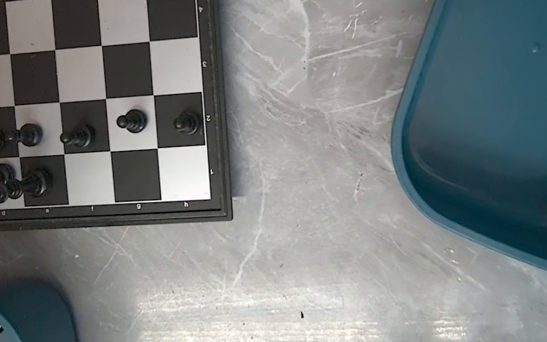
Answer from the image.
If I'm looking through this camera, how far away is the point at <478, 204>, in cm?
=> 28.6 centimeters
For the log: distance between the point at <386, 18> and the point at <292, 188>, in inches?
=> 5.3 inches
